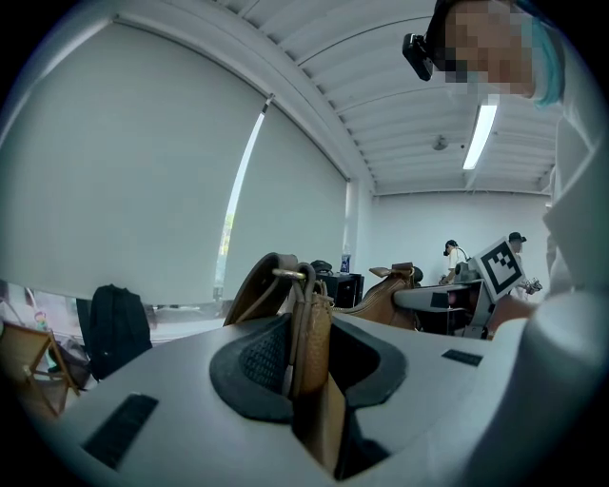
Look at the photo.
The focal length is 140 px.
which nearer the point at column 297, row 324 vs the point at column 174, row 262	the point at column 297, row 324
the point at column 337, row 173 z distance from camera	83.7 in
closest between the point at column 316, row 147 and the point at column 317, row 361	the point at column 317, row 361
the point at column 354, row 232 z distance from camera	88.3 in
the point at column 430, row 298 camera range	5.5 in
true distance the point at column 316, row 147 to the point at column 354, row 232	54.3 in
